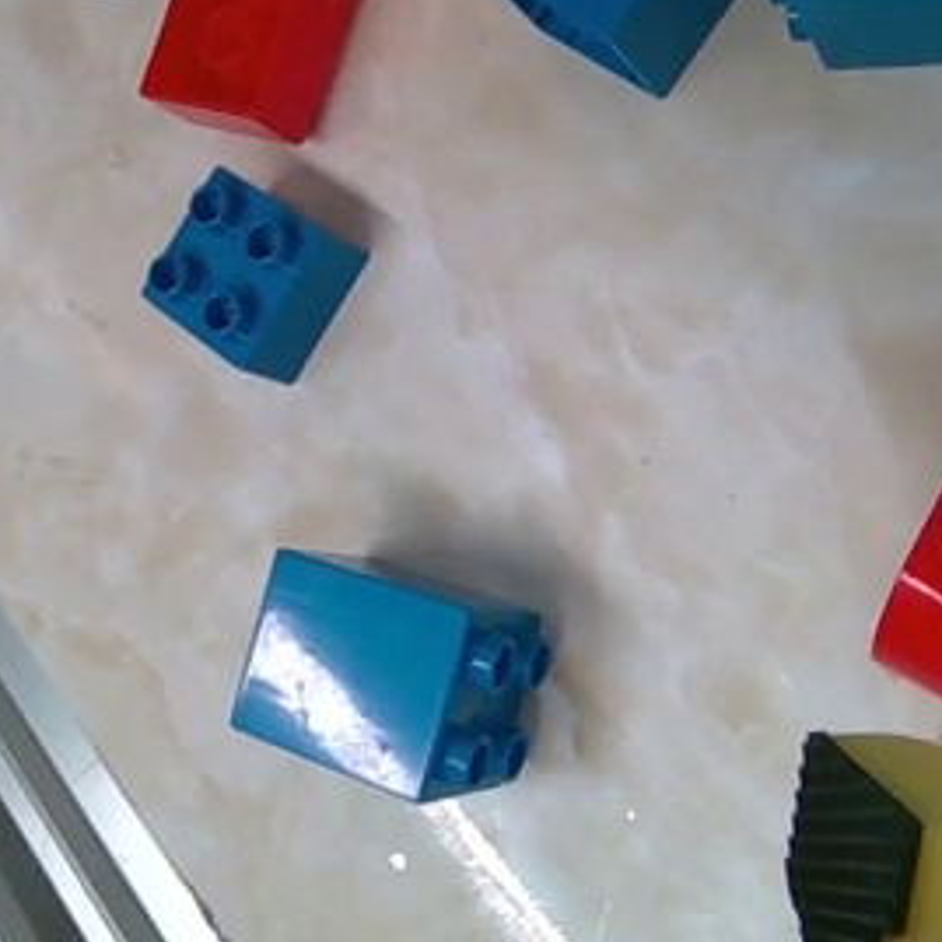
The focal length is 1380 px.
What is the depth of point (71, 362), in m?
0.311
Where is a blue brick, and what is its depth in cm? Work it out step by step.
Position in the image: (257, 278)
Edge pixels: (177, 236), (328, 324)
Size in the image = sqrt((328 - 177)^2 + (324 - 236)^2) = 175 px
Physical size: about 3.6 cm
Depth = focal length * physical size / size in the image = 1380 * 3.6 / 175 = 28.4 cm
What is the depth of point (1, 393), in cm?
31.9
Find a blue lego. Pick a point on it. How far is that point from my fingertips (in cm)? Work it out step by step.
Where the fingertips would meet: at (370, 804), depth: about 9.3 cm
Blue lego: at (386, 681), depth: about 22.2 cm
Ahead = object depth - fingertip depth = 22.2 - 9.3 = 12.9 cm
Right of the fingertips: about 0.4 cm
Down from the fingertips: about 2.9 cm
Distance = sqrt(ahead^2 + right^2 + down^2) = sqrt(12.9^2 + 0.4^2 + 2.9^2) = 13.2 cm
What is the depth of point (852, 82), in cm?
24.1
